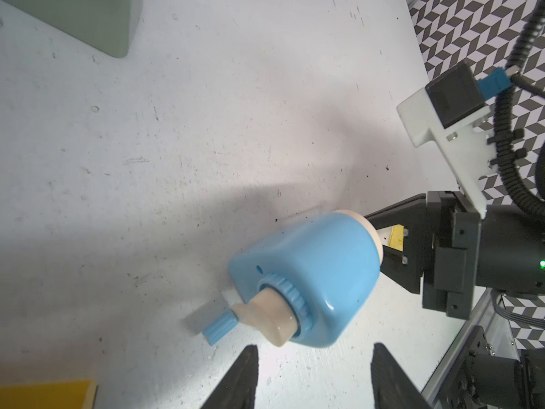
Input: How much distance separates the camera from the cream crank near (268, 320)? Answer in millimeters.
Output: I'd say 95 mm.
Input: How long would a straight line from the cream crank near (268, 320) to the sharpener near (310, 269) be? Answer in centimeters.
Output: Estimated: 3 cm.
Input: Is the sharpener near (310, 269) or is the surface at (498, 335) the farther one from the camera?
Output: The surface at (498, 335), it's more distant.
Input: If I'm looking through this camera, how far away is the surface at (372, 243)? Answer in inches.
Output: 5 in from the camera.
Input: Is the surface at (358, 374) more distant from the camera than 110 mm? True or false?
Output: true
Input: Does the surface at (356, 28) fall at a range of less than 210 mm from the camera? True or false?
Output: false
